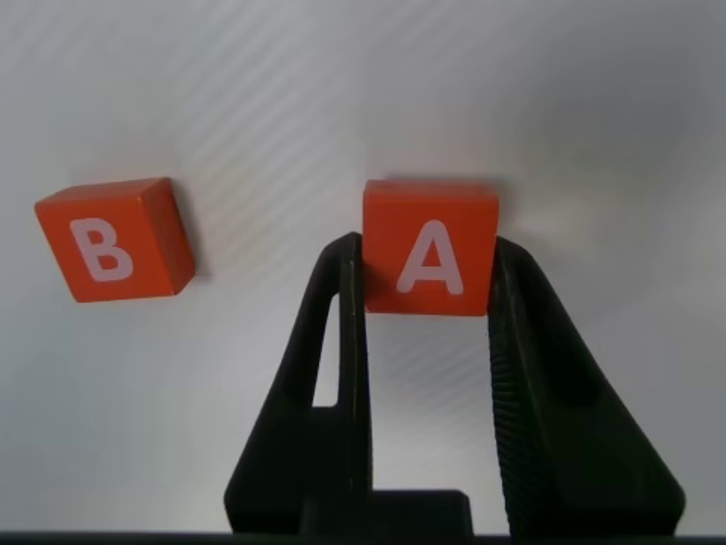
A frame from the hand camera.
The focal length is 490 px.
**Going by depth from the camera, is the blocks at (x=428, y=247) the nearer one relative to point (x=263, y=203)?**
yes

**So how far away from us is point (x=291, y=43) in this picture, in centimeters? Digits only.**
11.7

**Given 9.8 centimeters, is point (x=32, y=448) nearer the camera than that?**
no

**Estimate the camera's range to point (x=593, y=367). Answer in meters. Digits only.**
0.081

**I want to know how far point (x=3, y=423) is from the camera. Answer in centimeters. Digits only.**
18.0

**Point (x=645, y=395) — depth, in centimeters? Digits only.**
15.2

